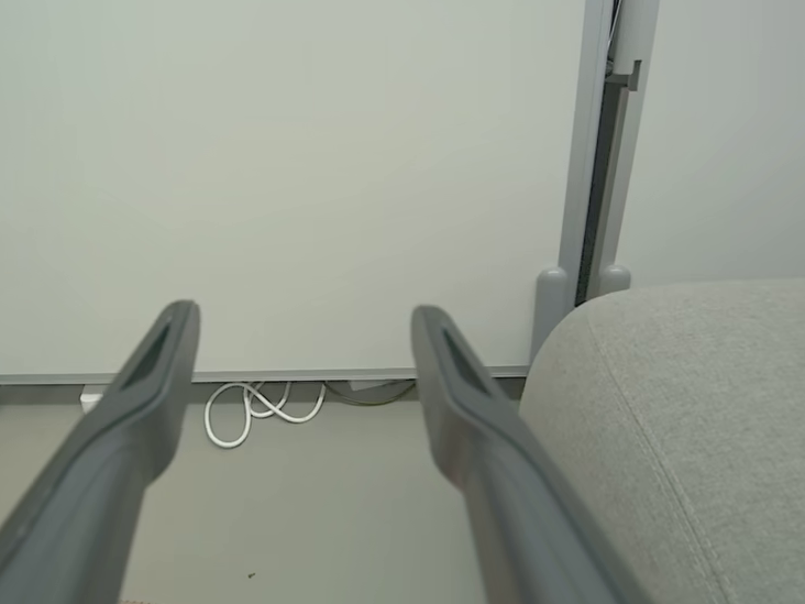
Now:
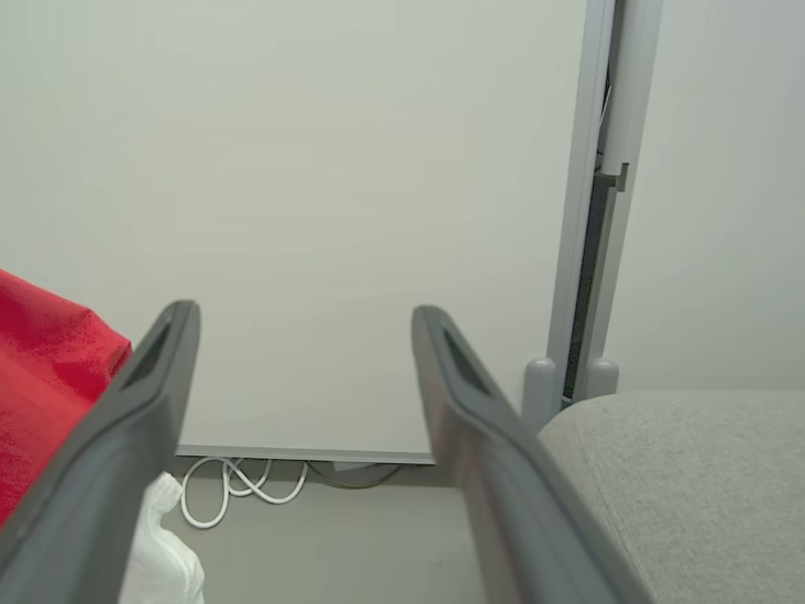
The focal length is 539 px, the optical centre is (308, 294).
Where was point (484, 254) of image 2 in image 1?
[493, 166]
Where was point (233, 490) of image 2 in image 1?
[255, 412]
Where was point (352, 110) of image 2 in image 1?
[352, 20]
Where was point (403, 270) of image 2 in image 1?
[411, 186]
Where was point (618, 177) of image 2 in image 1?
[630, 76]
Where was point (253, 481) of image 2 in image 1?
[273, 403]
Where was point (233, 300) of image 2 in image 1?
[243, 228]
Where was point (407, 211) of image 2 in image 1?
[413, 125]
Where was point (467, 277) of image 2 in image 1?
[477, 191]
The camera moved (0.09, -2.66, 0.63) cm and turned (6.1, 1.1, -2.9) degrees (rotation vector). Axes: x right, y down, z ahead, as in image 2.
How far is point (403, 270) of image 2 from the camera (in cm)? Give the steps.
Match in image 1: (411, 186)
Lens distortion: small
Without the rotation = (411, 186) rotated by (-6.1, -1.1, 2.9) degrees = (403, 250)
Parallax in y = 250 - 270 = -20 px
Pixels from centre = 250 - 294 = -44 px
Depth = (focal length * move down - pixels from centre * move ahead) / parallax = (539 * (-2.66) - (-44) * 0.63) / (-20) = (-1433.74 - (-27.72)) / (-20) = -1406.02 / (-20) = 70.3 cm
